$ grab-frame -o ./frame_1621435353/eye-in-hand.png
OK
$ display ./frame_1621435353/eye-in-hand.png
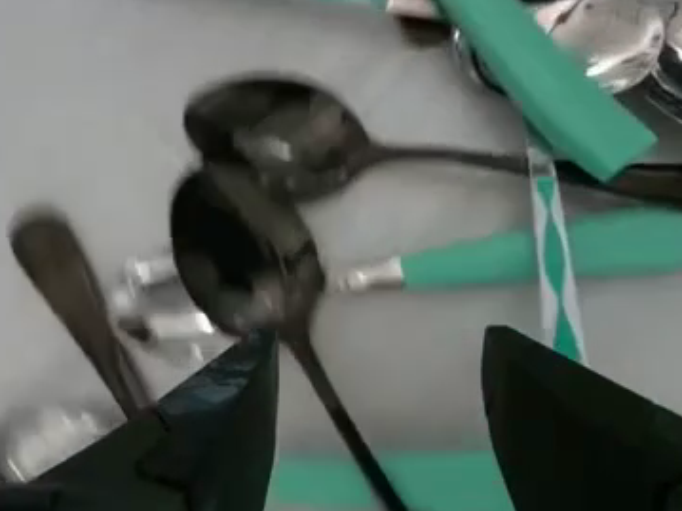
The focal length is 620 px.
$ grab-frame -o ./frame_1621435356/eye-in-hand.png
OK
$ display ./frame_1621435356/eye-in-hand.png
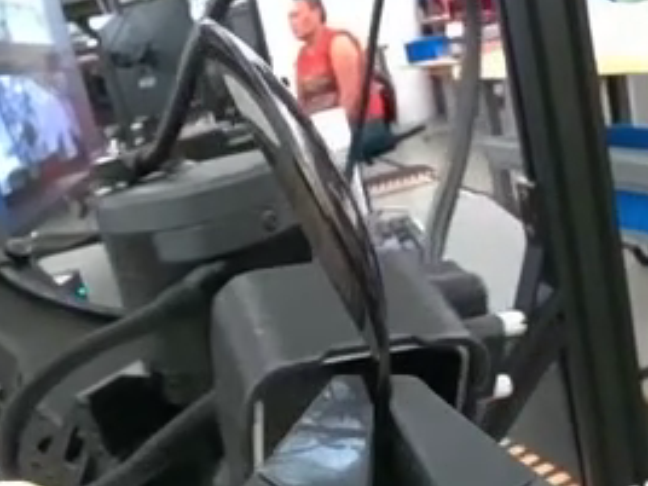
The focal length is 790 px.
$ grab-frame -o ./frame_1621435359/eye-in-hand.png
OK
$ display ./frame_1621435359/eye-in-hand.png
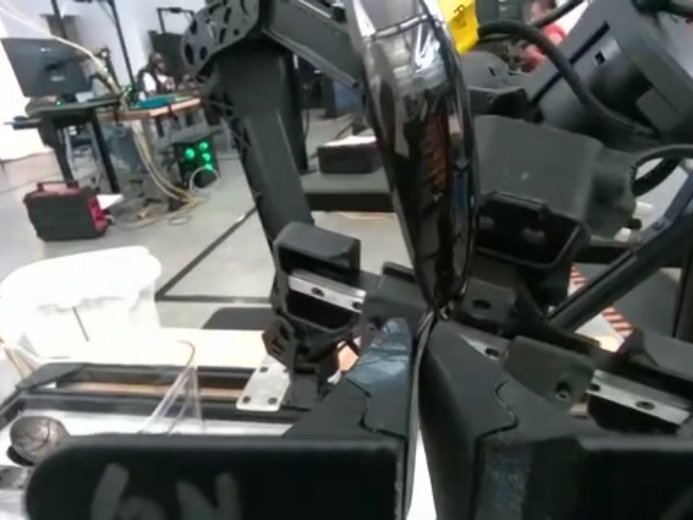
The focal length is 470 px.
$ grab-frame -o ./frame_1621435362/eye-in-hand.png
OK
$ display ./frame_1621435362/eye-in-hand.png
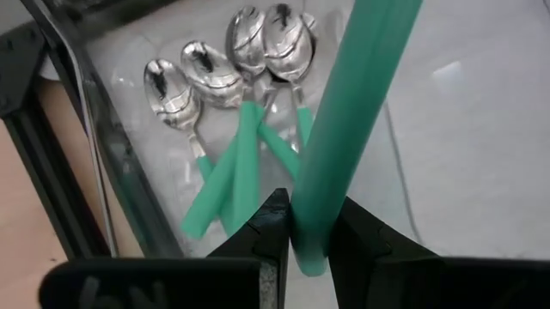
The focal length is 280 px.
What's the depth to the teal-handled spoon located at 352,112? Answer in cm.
6.6 centimeters.
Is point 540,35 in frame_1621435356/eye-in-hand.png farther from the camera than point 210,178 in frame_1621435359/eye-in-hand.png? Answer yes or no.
No.
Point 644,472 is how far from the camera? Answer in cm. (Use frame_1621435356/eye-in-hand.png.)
44.2 centimeters.
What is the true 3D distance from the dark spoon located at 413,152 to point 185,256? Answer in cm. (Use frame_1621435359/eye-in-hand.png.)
322.6 centimeters.
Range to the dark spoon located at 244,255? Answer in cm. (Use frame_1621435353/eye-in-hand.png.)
17.0 centimeters.
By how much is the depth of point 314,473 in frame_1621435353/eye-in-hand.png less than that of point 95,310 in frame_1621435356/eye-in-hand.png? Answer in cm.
12.3 centimeters.
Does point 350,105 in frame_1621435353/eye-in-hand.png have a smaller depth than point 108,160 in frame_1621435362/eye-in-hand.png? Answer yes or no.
Yes.
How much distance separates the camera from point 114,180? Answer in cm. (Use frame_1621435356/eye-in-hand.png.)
22.2 centimeters.
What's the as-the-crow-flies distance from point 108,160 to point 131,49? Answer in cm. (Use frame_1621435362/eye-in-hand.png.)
9.7 centimeters.
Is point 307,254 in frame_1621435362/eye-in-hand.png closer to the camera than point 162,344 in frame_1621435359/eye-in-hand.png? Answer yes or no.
Yes.
